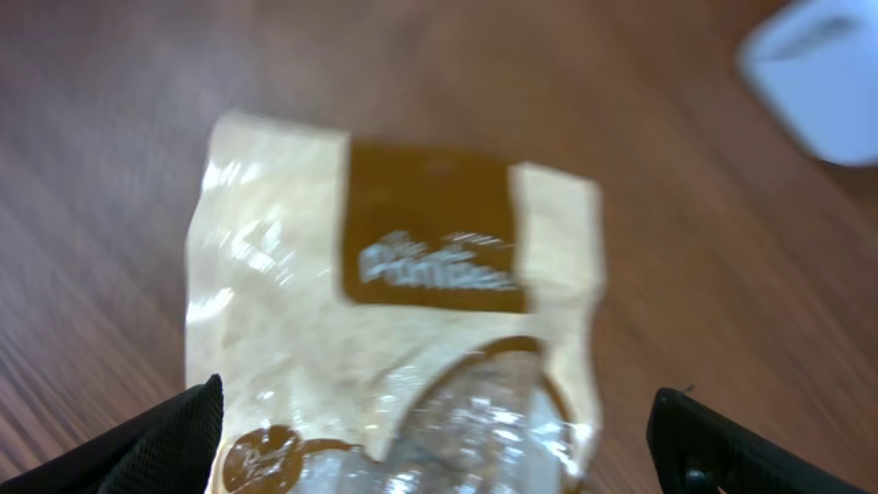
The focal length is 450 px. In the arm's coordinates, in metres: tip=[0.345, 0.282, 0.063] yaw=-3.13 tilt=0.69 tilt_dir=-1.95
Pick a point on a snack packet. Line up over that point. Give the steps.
Snack packet: at (394, 261)
Where the gripper would land: (374, 377)
Gap right in the image ≈ 0.007 m
Gap up in the image ≈ 0.044 m
Image right, in the arm's axes = (cos(yaw), sin(yaw)) = (cos(-3.13), sin(-3.13)) = (-1.000, -0.012)
Image up, in the arm's axes = (-sin(yaw), cos(yaw)) = (0.012, -1.000)
Move = gap right * image right + gap up * image up = 0.007 * (-1.000, -0.012) + 0.044 * (0.012, -1.000) = (-0.006, -0.044) m
New position = tip + move = (0.345, 0.282) + (-0.006, -0.044) = (0.339, 0.238) m
Distance to move = sqrt((-0.006)^2 + (-0.044)^2) = 0.044 m
Lined up before moving (within 0.02 m)? 0.044 >= 0.02, so no
